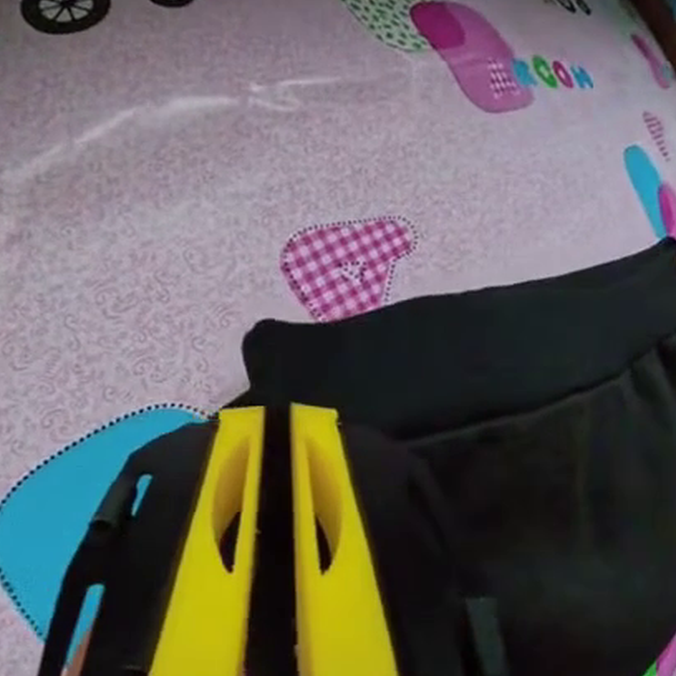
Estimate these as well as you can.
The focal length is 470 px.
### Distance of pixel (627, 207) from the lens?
51.7 cm

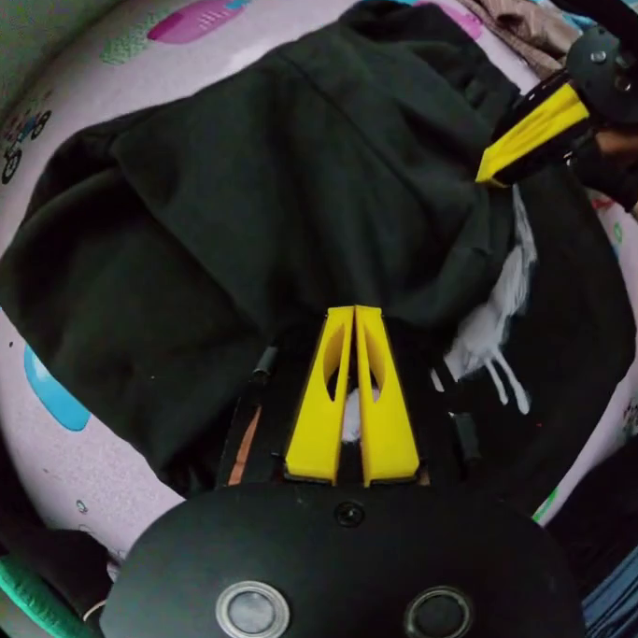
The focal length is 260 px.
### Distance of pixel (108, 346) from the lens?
17.4 cm

